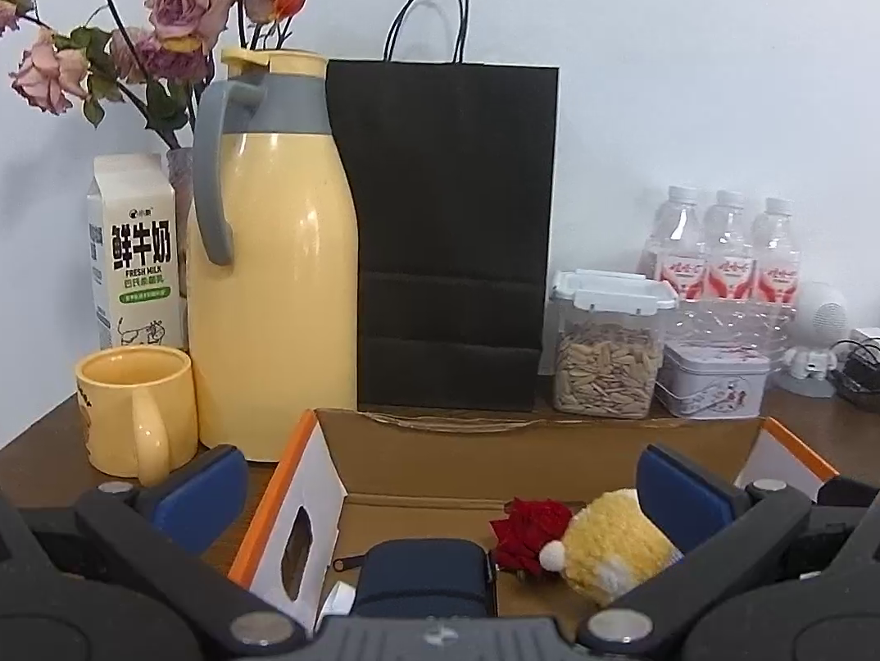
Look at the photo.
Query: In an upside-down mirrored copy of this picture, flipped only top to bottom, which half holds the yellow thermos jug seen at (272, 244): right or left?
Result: Left.
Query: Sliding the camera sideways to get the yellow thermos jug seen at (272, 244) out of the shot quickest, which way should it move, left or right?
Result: Right.
